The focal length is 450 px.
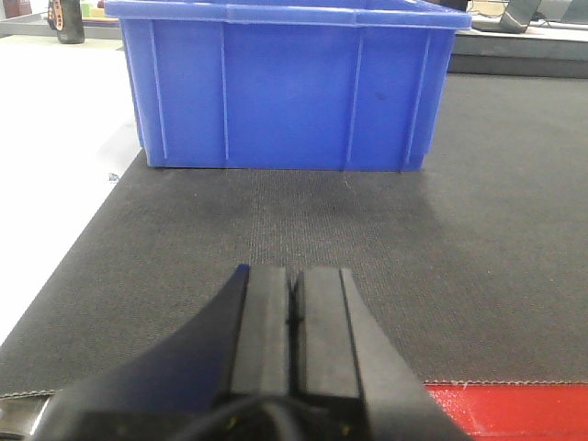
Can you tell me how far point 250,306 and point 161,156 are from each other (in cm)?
41.2

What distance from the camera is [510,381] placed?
0.253m

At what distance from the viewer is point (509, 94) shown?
2.734 feet

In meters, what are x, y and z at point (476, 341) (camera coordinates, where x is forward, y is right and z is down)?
(0.281, 0.118, 0.087)

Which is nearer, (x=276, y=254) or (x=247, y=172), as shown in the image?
(x=276, y=254)

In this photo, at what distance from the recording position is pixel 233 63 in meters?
0.443

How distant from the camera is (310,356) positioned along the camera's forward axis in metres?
0.082

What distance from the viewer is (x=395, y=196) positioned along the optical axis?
17.93 inches

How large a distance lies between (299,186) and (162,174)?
0.478ft

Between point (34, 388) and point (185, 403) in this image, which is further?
point (34, 388)

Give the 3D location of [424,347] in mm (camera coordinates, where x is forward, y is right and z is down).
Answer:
(273, 84, 88)

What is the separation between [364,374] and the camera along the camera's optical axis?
77 millimetres

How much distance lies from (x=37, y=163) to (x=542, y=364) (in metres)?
0.492

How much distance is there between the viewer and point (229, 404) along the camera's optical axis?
67 millimetres

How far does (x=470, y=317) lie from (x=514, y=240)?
0.412ft

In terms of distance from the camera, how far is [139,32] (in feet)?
1.374

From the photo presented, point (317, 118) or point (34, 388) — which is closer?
point (34, 388)

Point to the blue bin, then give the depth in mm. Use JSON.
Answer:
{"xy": [285, 87], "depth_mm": 461}
